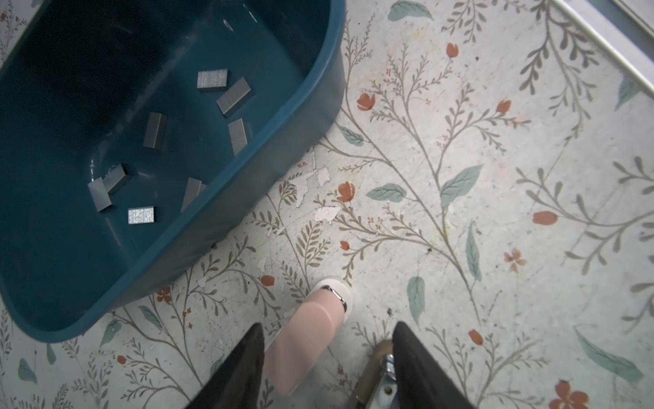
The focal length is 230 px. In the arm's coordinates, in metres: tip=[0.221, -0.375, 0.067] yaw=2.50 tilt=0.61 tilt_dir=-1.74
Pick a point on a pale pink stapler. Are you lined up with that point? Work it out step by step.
Pale pink stapler: pixel (305, 340)
Spot straight below the gripper: (350, 297)
Gap right in the image ≈ -0.016 m
Gap up in the image ≈ -0.011 m
Image right, in the arm's axes = (cos(yaw), sin(yaw)) = (cos(2.50), sin(2.50)) = (-0.801, 0.598)
Image up, in the arm's axes = (-sin(yaw), cos(yaw)) = (-0.598, -0.801)
Move = gap right · image right + gap up · image up = -0.016 · (-0.801, 0.598) + (-0.011) · (-0.598, -0.801) = (0.019, -0.001) m
New position = tip + move = (0.221, -0.375) + (0.019, -0.001) = (0.240, -0.376) m
Length of the move = √(0.019² + (-0.001)²) = 0.019 m
Lined up (within 0.02 m)? 0.019 < 0.02, so yes
